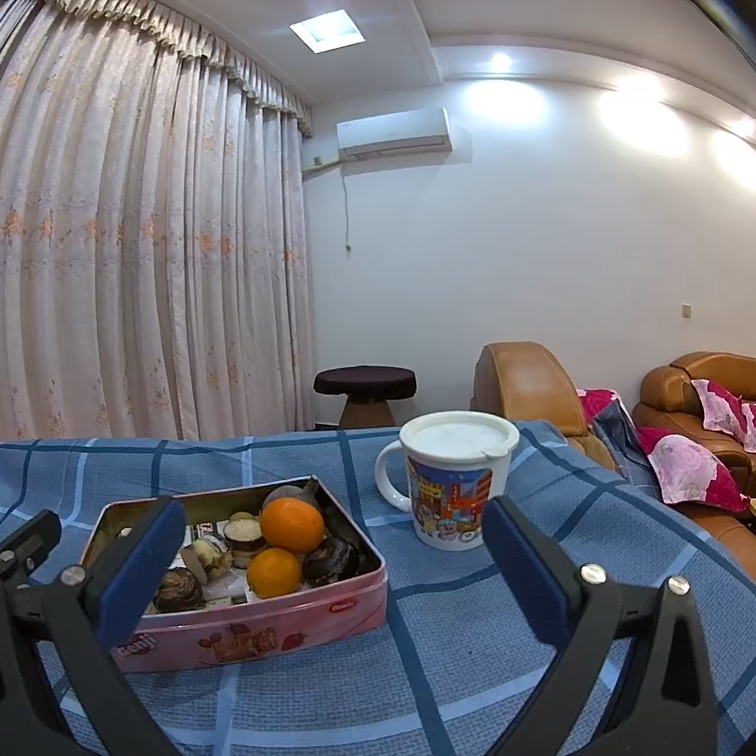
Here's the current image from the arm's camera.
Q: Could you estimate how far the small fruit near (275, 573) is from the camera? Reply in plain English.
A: The small fruit near (275, 573) has a depth from the camera of 21.7 cm.
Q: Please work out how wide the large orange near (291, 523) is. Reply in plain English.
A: The real-world width of the large orange near (291, 523) is close to 4.7 cm.
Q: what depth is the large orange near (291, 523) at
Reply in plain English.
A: The depth at the large orange near (291, 523) is 23.6 cm.
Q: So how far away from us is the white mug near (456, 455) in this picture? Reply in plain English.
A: The white mug near (456, 455) sits 24.1 cm from the camera.
